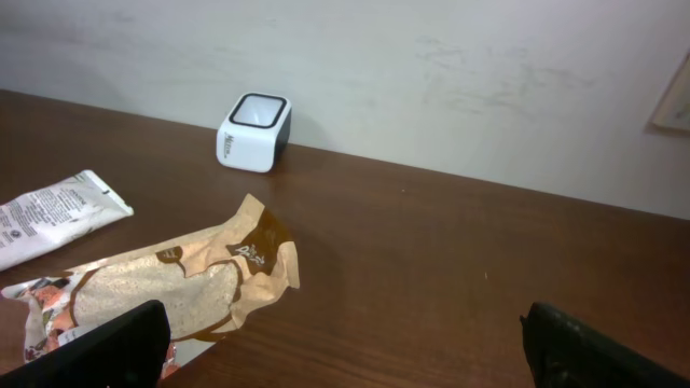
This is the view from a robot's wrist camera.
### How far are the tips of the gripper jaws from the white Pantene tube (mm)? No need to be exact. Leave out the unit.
381

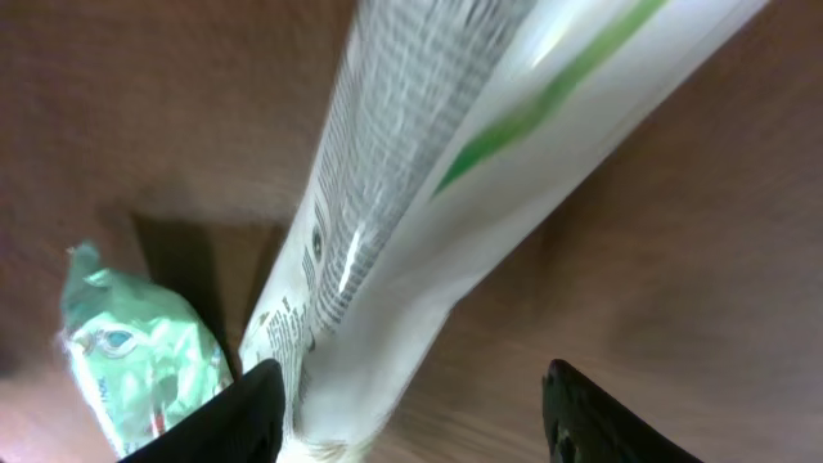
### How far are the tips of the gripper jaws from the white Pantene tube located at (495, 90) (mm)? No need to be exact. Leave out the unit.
65

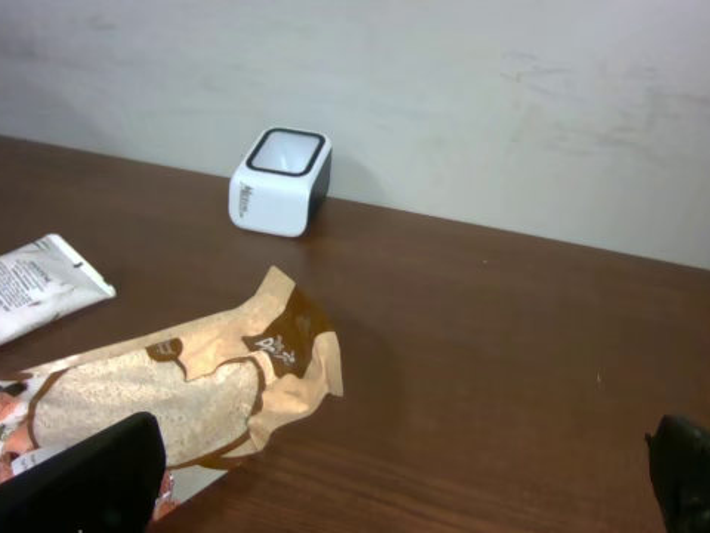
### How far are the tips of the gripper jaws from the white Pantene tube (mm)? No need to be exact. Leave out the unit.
381

